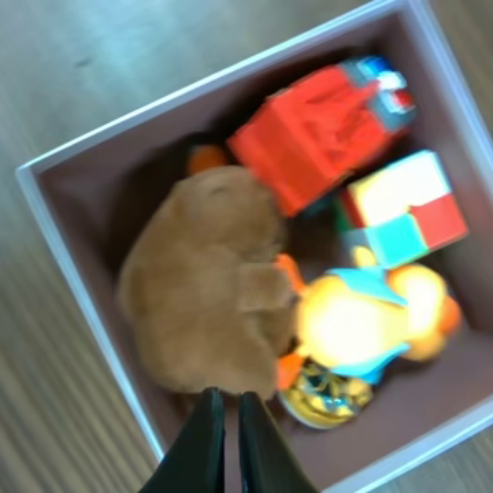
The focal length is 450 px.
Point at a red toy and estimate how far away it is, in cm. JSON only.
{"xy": [327, 123], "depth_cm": 19.8}
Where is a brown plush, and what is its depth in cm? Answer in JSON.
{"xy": [206, 292], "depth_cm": 20.4}
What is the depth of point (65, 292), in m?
0.27
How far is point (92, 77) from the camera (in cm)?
27.6
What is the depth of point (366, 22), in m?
0.20
